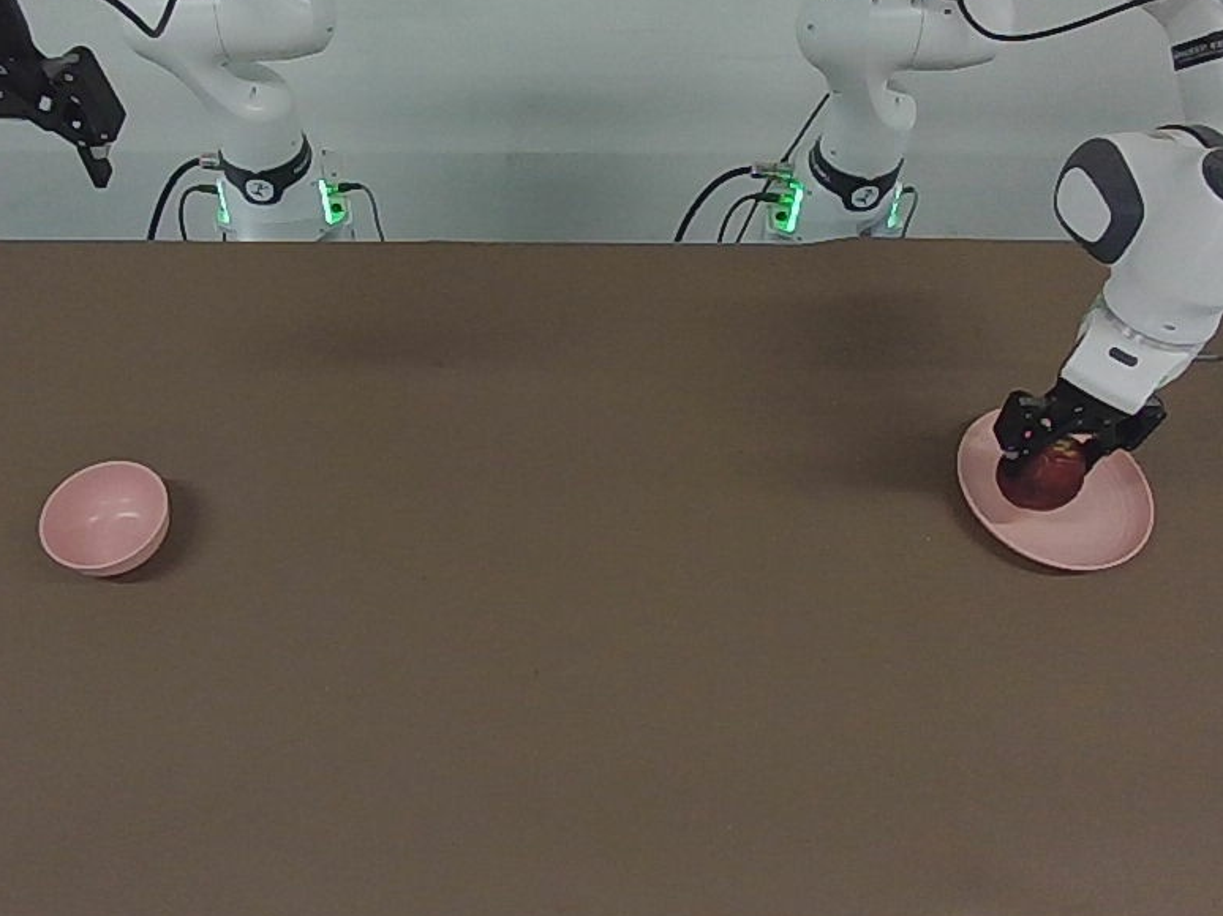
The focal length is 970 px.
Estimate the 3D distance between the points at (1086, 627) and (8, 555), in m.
1.062
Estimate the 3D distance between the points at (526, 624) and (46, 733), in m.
0.441
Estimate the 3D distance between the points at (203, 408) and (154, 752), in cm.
38.2
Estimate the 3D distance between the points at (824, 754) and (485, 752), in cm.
30.1
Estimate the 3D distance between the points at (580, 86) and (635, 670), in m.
1.235
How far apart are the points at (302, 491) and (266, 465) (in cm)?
5.5
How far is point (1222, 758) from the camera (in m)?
0.866
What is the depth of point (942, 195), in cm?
202.9
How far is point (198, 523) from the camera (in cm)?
99.5
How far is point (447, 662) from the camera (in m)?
0.910
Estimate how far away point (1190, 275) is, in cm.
71.8
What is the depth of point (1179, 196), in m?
0.712
